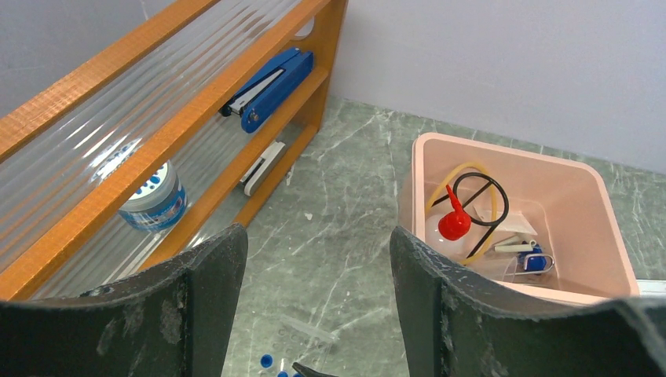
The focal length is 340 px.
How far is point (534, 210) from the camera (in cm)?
58.6
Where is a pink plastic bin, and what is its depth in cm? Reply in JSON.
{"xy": [554, 186], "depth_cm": 54.0}
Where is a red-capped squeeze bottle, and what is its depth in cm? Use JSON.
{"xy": [447, 227], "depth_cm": 43.2}
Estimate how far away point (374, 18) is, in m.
0.54
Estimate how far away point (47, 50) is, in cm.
40.9
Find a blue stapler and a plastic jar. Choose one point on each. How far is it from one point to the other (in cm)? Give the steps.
Blue stapler: pixel (265, 92), depth ≈ 41.1 cm
Plastic jar: pixel (153, 210), depth ≈ 30.9 cm
Gap in the image plane ≈ 16.0 cm
Depth gap = 41.1 − 30.9 = 10.2 cm
Straight-line distance = √(gap in the image plane² + depth gap²) = √(16.0² + 10.2²) = 19.0 cm
